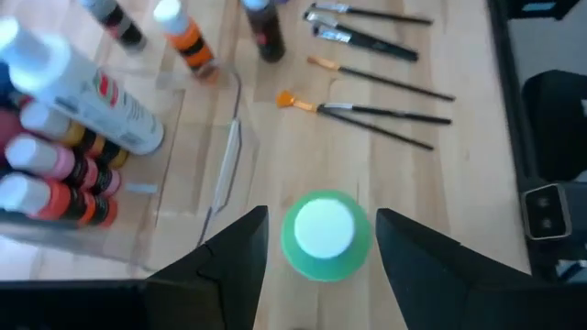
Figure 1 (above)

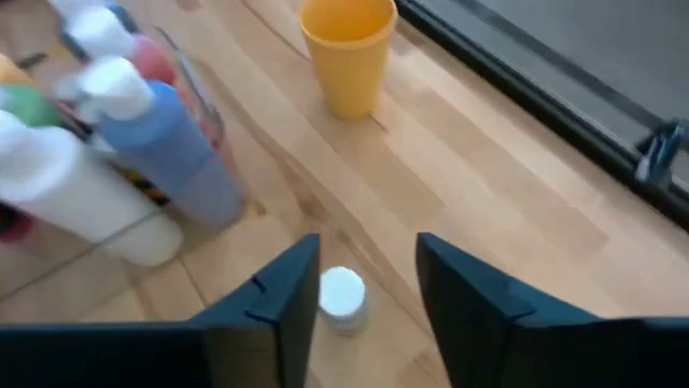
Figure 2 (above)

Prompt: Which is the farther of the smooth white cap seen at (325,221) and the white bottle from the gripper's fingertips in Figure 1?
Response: The white bottle

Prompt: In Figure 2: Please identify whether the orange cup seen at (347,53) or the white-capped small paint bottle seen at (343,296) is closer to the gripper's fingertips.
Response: The white-capped small paint bottle

